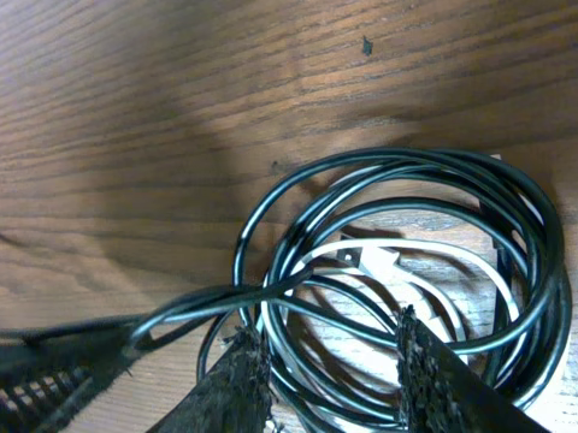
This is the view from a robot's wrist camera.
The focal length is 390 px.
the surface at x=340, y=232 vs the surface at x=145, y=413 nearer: the surface at x=340, y=232
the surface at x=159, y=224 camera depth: 8.7 inches
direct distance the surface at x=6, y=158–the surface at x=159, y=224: 5.6 inches
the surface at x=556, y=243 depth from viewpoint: 4.6 inches
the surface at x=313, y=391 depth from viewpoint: 6.9 inches
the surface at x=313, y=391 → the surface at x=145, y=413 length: 5.3 inches
